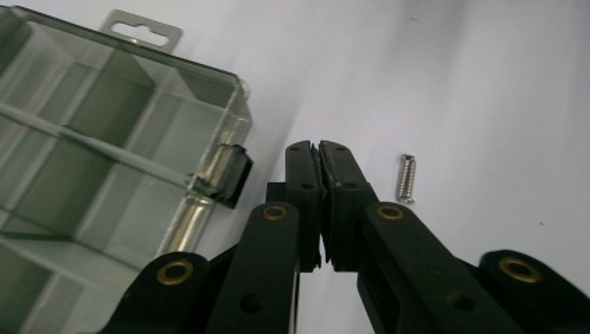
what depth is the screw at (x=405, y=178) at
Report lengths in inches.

It's 6.2 inches away.

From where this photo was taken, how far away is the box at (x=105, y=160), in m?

Roughly 0.158 metres.

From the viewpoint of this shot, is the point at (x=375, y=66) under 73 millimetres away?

nope

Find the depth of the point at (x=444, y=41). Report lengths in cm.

I'd say 18.2 centimetres.

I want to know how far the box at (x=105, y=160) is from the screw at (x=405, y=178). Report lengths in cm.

My estimate is 15.8 centimetres.

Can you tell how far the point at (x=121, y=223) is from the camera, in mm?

Approximately 158 millimetres.

